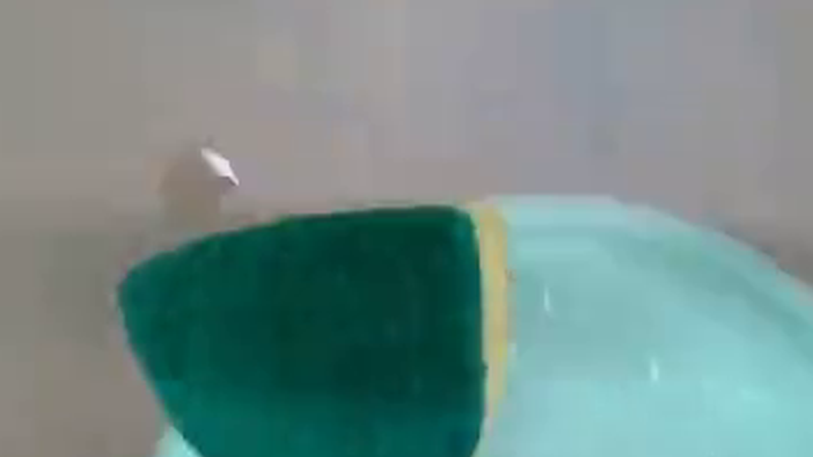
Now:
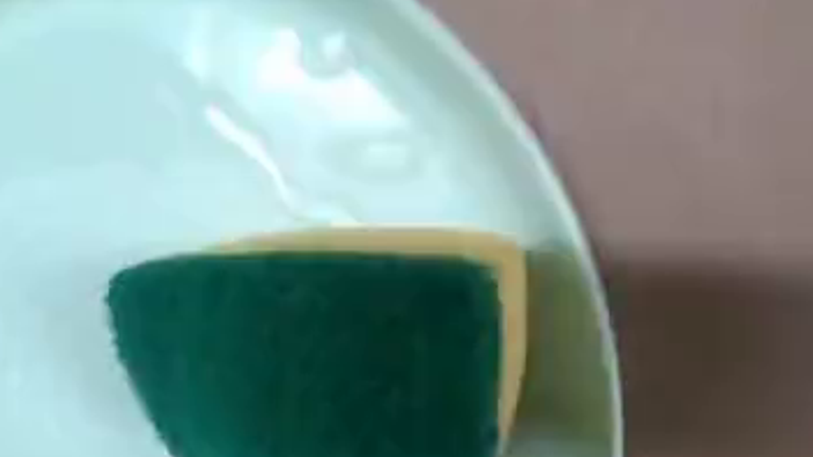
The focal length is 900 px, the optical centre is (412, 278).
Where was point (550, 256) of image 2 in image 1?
moved
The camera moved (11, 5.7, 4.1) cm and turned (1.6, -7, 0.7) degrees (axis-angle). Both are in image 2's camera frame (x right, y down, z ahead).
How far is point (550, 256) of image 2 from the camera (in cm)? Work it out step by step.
In image 1: it moved, so can't triangulate
Depth ≈ 14.5 cm
